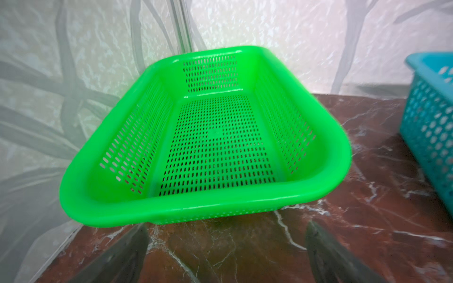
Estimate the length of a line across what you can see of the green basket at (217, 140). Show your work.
Real span ≈ 26.5 cm
Opposite edges: (81, 150), (334, 119)
Span in pixels = √((334 − 81)² + (150 − 119)²) = 255 px
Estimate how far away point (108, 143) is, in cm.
18.6
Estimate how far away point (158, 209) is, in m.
0.118
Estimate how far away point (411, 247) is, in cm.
16.1
